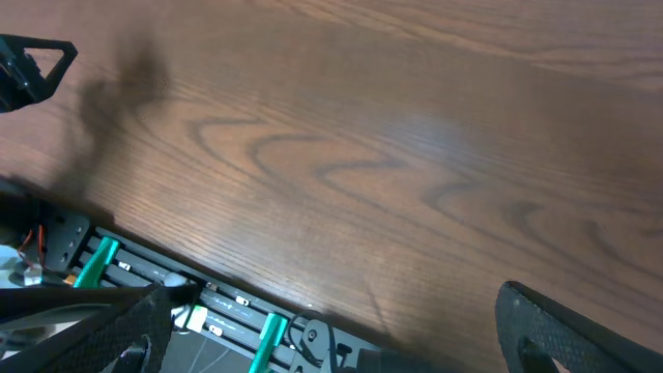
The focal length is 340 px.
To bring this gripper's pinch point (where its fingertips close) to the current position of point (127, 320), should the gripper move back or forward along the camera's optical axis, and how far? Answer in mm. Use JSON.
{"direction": "back", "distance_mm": 19}

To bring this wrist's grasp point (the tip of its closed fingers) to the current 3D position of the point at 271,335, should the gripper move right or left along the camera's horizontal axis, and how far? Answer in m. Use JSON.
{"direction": "left", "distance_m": 0.058}

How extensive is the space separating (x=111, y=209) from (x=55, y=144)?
0.152 m

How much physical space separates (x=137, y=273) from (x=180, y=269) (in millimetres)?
61

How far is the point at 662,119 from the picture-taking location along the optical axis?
0.382 metres

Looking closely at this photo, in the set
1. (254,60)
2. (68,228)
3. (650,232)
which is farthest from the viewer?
(254,60)

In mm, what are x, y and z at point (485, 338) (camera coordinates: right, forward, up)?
(162, 345, -159)

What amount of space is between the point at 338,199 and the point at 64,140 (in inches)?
16.52

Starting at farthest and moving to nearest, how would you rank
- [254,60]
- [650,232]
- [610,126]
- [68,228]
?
1. [254,60]
2. [68,228]
3. [610,126]
4. [650,232]

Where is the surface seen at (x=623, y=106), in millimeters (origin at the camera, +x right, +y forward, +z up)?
(348, 393, 93)

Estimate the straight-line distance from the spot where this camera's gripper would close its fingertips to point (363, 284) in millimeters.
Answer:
295

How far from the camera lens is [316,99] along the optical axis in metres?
0.453

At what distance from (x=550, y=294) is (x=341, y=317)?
22.1 centimetres

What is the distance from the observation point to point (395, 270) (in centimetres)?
37.6

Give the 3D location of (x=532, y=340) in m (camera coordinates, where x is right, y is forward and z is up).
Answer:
(0.049, 0.079, -0.037)

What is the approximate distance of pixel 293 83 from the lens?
18.32 inches

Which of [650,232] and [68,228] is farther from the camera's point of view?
[68,228]

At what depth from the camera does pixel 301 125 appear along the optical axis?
17.51 inches

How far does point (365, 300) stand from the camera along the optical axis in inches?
14.65

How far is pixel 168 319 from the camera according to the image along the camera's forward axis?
0.312 ft

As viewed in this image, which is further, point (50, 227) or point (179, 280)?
point (50, 227)

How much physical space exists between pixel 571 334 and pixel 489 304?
0.327m

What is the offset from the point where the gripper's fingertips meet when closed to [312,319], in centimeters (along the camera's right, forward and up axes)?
(-1.7, 25.7, -10.6)

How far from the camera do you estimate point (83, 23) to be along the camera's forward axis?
55.7 cm

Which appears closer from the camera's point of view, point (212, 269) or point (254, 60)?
point (212, 269)

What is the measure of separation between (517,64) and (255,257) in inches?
16.11

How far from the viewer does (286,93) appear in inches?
18.20
